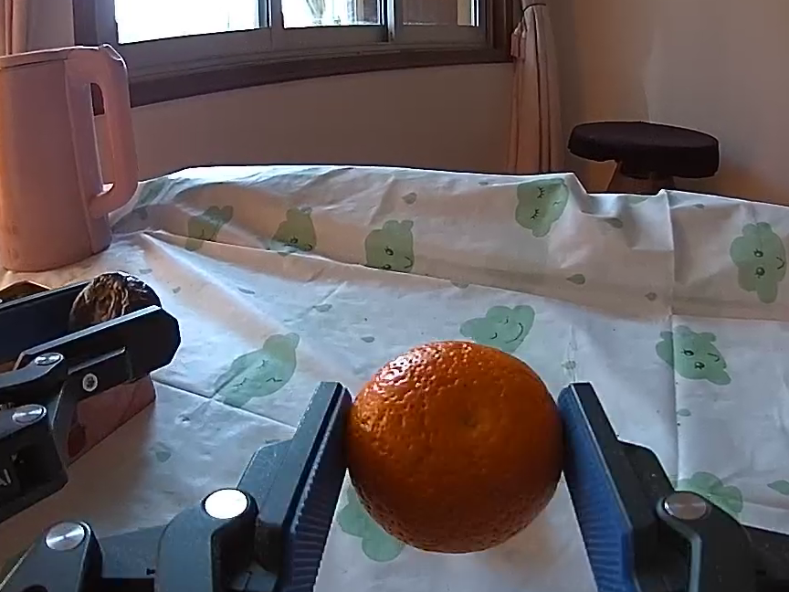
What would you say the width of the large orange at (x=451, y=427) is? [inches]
I'd say 1.6 inches.
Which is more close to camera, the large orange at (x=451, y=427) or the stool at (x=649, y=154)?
The large orange is nearer the lens.
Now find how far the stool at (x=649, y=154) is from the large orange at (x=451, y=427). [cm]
I'd say 200.7 centimetres.
